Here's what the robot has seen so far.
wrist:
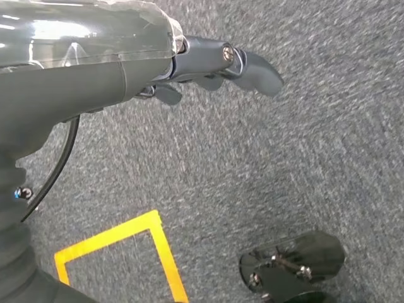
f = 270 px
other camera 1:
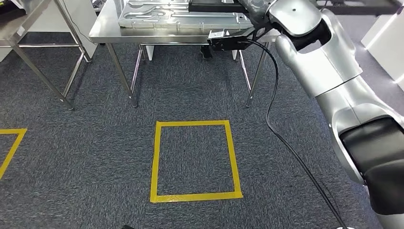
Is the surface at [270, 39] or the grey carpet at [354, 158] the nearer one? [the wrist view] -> The grey carpet at [354, 158]
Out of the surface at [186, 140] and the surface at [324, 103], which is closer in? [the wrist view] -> The surface at [324, 103]
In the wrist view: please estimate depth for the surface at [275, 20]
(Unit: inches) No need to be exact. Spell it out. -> Seventeen inches
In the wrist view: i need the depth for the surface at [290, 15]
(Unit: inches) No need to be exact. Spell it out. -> Seventeen inches
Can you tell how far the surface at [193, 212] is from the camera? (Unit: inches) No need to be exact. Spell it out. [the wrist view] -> Eighteen inches
